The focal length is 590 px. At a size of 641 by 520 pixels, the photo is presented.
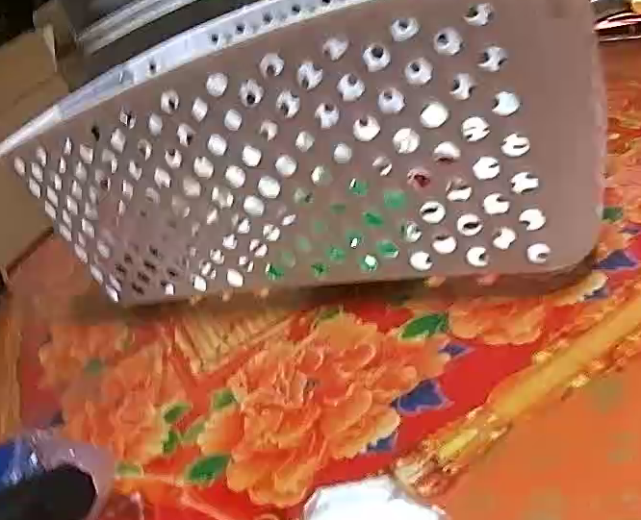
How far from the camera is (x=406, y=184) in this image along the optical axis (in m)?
0.21

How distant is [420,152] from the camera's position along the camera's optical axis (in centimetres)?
20.0

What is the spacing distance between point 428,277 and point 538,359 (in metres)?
0.07

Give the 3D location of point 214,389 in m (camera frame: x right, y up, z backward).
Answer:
(-0.046, -0.055, -0.248)

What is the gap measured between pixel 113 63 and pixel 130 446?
550 millimetres

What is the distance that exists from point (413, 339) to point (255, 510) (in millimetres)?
89

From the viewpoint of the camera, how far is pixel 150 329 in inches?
12.43

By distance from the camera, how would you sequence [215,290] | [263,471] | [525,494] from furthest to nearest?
[215,290], [263,471], [525,494]

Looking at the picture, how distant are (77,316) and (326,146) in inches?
9.63

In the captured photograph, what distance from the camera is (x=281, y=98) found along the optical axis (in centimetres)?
20.2

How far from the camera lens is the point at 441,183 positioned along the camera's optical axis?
0.20m

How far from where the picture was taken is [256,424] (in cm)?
22.0

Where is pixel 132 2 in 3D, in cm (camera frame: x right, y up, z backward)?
(-22.3, 31.1, -63.0)

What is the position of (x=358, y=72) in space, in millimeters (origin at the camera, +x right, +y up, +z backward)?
(11, 61, -186)

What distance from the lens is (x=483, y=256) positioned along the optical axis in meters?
0.22

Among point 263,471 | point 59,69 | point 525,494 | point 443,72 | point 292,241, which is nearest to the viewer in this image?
point 525,494

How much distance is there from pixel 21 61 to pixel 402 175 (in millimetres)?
519

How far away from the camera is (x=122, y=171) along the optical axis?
249mm

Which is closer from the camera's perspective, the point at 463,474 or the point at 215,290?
the point at 463,474

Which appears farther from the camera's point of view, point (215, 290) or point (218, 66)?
point (215, 290)

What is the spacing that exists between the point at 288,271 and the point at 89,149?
4.22 inches

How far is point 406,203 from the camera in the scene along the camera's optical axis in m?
0.22

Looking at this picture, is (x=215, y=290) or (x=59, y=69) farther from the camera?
(x=59, y=69)
